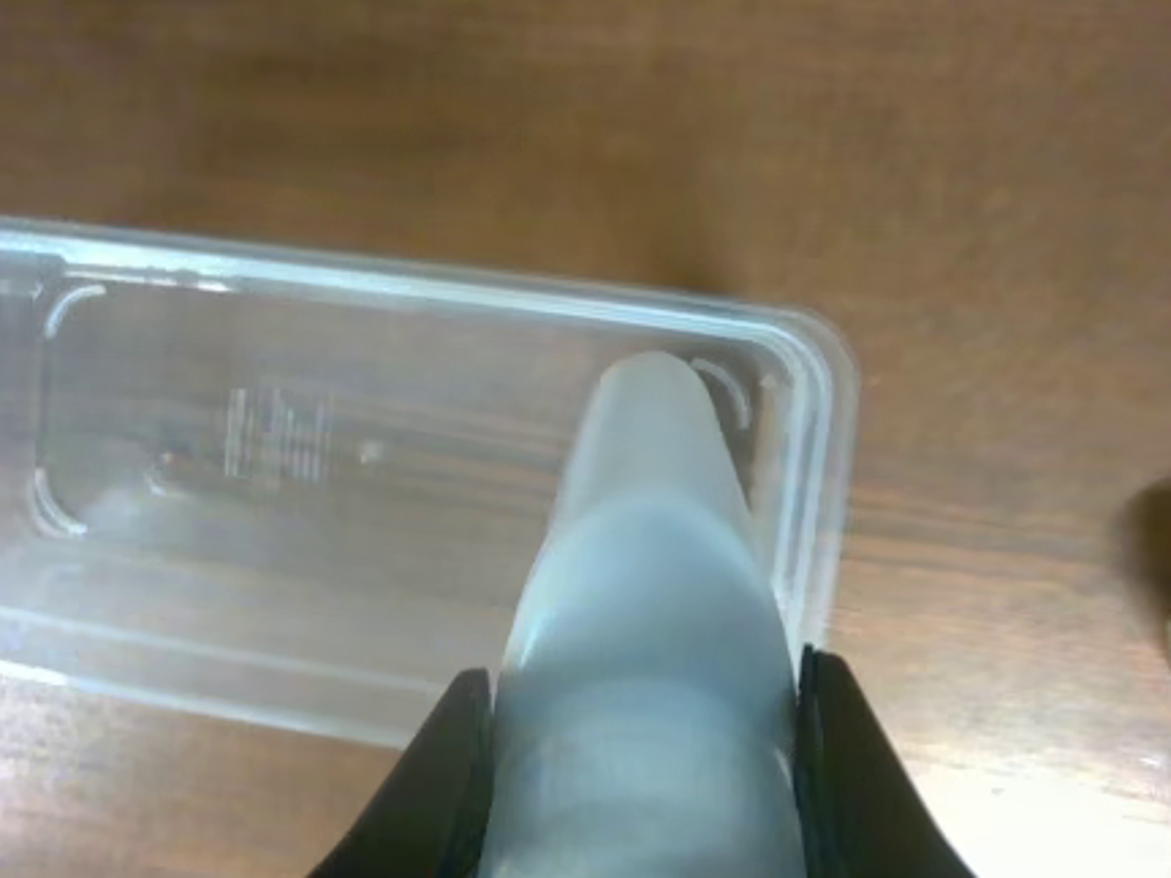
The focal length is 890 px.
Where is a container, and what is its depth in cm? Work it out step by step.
Pixel: (180, 490)
Edges: (260, 721), (314, 254)
Apparent size = √((314 − 260)² + (721 − 254)²) = 470 px
Actual size ≈ 19.0 cm
Distance = focal length × actual size ÷ apparent size = 890 × 19.0 ÷ 470 = 36.0 cm
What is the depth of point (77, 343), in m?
0.357
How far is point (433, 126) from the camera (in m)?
0.338
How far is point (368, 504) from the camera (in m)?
0.347
